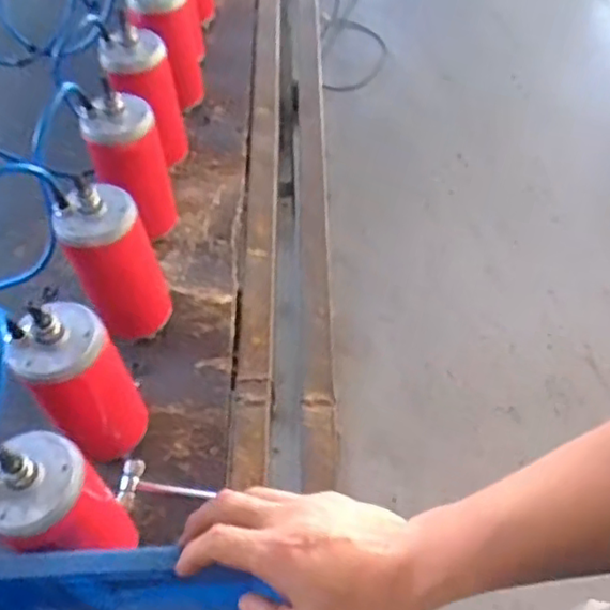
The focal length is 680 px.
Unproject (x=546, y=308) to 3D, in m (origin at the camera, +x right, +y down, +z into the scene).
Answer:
(0.588, 0.009, 1.629)

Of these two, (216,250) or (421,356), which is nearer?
(216,250)

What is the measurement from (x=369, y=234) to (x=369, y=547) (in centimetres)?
139.5

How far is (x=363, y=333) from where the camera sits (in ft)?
5.372

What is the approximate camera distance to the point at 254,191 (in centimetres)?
87.1

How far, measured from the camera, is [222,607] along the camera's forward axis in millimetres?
532

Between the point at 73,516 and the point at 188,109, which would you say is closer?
the point at 73,516

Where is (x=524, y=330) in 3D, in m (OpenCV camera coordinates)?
(0.530, 0.060, 1.614)

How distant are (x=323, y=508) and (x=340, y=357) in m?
1.135

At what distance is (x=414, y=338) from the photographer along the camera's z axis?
1632mm

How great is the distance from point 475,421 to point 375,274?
1.471 feet

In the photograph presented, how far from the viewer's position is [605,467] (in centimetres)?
38.4

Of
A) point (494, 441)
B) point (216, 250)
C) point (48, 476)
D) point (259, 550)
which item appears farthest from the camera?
point (494, 441)

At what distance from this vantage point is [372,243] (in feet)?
5.793

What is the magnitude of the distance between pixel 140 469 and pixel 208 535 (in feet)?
0.709

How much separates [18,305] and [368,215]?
115.3 centimetres

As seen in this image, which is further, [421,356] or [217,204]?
[421,356]

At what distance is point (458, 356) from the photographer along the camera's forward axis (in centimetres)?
159.8

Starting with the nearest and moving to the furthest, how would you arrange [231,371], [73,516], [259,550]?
[259,550], [73,516], [231,371]

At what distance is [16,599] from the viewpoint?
0.504 metres

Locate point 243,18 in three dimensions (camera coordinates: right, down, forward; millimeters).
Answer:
(-103, -479, 1117)

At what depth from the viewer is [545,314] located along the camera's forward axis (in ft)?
5.331

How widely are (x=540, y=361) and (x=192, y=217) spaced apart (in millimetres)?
1031
